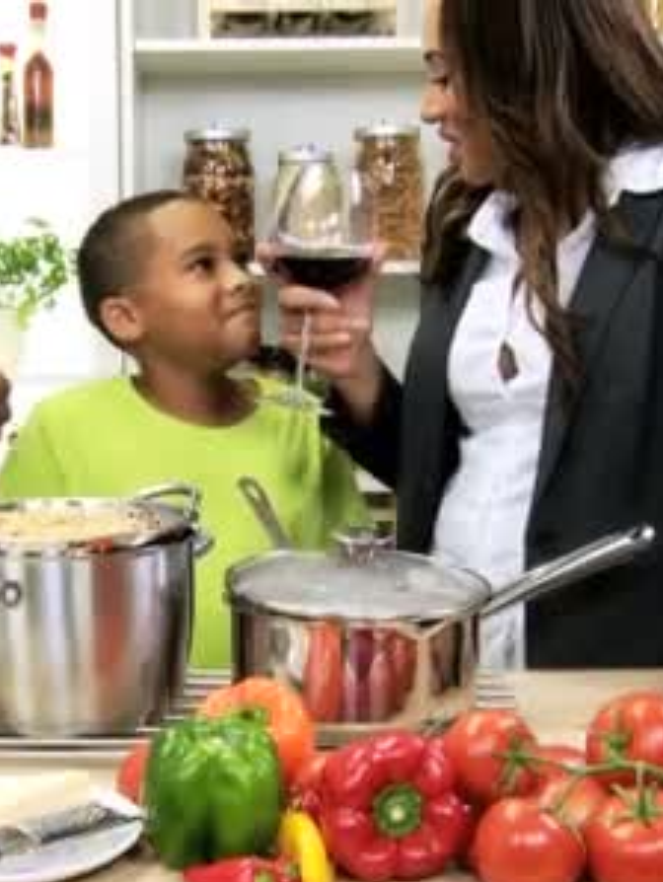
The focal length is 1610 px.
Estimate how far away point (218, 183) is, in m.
2.99
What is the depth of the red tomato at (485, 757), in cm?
101.1
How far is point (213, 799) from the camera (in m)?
0.99
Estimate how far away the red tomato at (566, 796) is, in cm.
98.3
